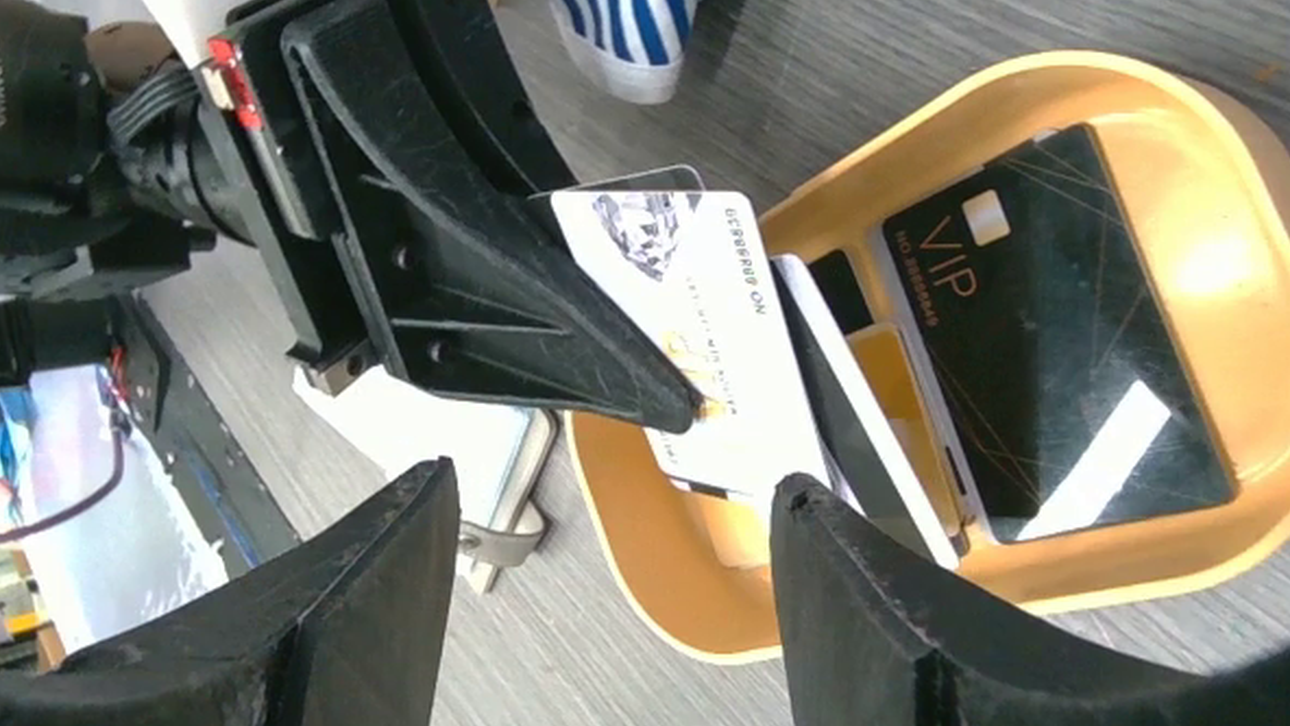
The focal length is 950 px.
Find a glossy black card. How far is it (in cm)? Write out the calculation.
Location: (1066, 397)
Opposite edges: (974, 175), (1112, 521)
Apparent size = √((1112 − 974)² + (521 − 175)²) = 373 px
True size ≈ 8.4 cm
Distance from the camera = focal length × true size / apparent size = 950 × 8.4 / 373 = 21.4 cm
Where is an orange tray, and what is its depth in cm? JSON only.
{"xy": [1247, 273], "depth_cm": 18.3}
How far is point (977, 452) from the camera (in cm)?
22.8
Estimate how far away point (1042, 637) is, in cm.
8.2
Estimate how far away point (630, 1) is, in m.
0.23
